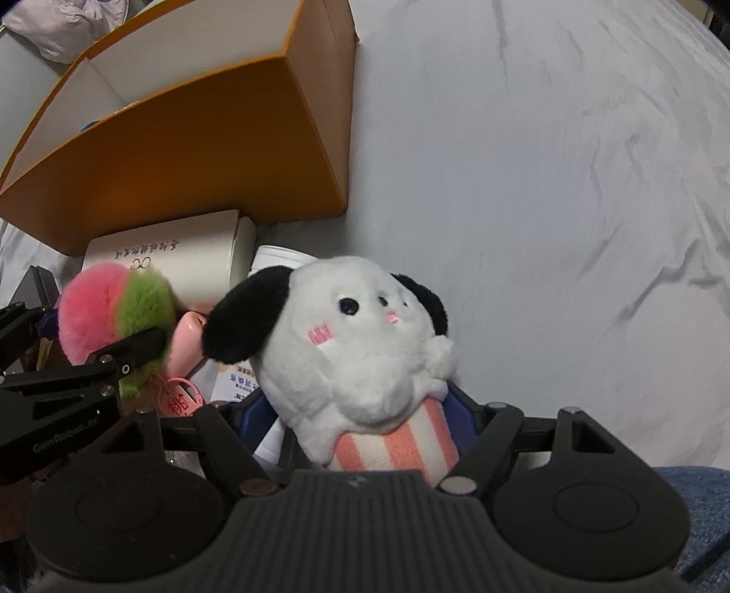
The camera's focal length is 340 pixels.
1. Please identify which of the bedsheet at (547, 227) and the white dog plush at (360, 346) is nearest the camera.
Closer: the white dog plush
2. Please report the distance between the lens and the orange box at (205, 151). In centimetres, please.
About 13.5 centimetres from the camera.
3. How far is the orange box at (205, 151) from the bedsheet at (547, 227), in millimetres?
Just about 188 millimetres.
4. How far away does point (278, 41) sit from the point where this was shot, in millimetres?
Maybe 241 millimetres.
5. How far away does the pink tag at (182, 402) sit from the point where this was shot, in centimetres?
Approximately 18.0 centimetres.
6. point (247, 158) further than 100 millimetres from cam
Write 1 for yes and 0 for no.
1
